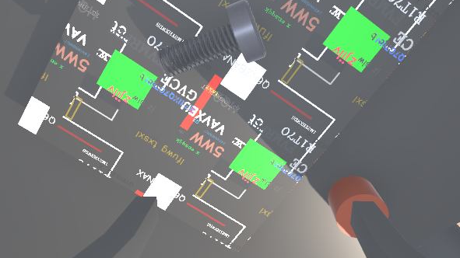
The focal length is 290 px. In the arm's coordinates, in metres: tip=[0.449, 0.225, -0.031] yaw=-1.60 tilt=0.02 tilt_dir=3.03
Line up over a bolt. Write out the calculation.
Bolt: pixel (215, 43)
Where the gripper would land: (254, 148)
Offset right in the image ≈ -0.020 m
Offset up in the image ≈ 0.066 m
Image right, in the arm's axes = (cos(yaw), sin(yaw)) = (cos(-1.60), sin(-1.60)) = (-0.029, -1.000)
Image up, in the arm's axes = (-sin(yaw), cos(yaw)) = (1.000, -0.029)
Move = offset right × image right + offset up × image up = -0.020 × (-0.029, -1.000) + 0.066 × (1.000, -0.029) = (0.067, 0.018) m
New position = tip + move = (0.449, 0.225) + (0.067, 0.018) = (0.516, 0.243) m
Length of the move = √(0.067² + 0.018²) = 0.069 m
Lined up before the move (within 0.02 m)? 0.069 ≥ 0.02, so no
